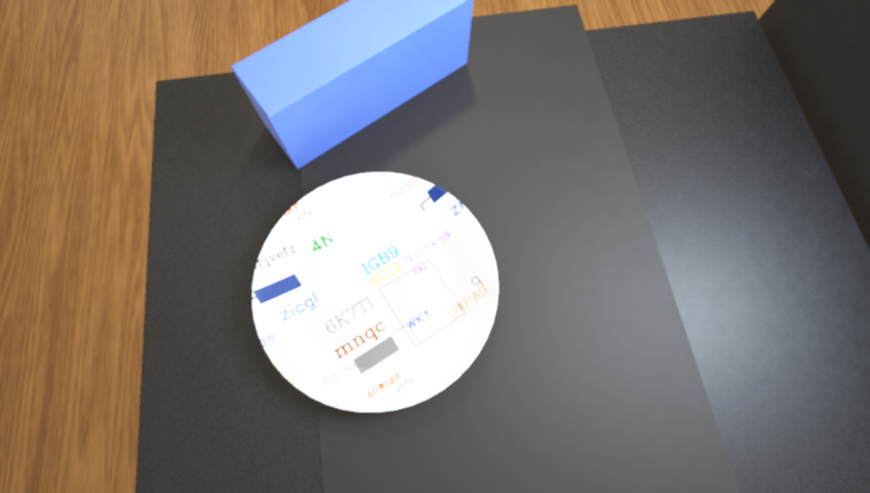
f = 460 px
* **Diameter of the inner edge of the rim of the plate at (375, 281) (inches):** 8.6
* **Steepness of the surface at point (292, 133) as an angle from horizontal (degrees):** 90
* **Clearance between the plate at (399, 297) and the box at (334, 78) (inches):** 1.6
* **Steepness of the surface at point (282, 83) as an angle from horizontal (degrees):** 0
